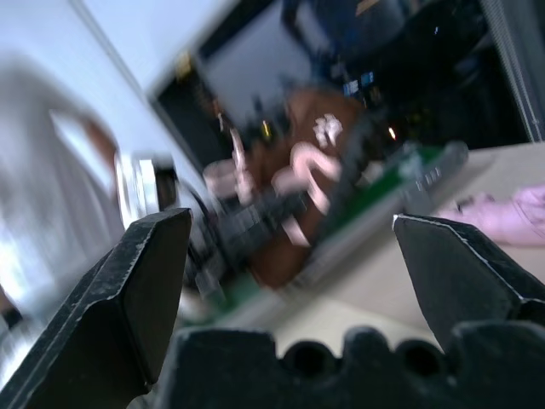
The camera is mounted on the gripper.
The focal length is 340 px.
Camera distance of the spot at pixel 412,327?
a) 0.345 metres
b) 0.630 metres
a)
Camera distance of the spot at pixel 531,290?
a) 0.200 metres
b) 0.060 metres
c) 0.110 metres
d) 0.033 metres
b)
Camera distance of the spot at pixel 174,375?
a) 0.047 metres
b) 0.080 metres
a)
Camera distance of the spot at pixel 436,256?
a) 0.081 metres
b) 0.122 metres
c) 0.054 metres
a)
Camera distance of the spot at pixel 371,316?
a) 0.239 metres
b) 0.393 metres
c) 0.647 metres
b)
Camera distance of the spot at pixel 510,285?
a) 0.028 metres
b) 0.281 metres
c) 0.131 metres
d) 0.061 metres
d)
